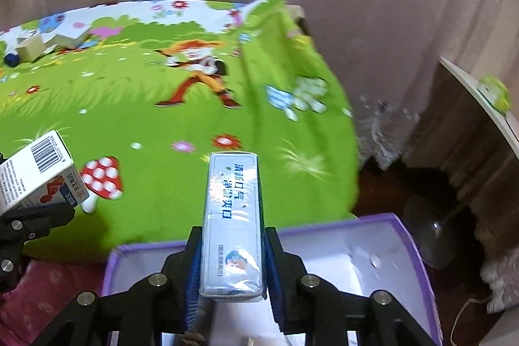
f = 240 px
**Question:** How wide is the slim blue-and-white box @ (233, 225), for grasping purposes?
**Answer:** 2.6 centimeters.

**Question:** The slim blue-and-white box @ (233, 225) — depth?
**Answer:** 10.0 centimeters.

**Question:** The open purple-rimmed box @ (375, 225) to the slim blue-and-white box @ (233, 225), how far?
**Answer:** 22.2 centimeters.

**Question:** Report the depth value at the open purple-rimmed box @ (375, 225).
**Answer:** 24.2 centimeters.

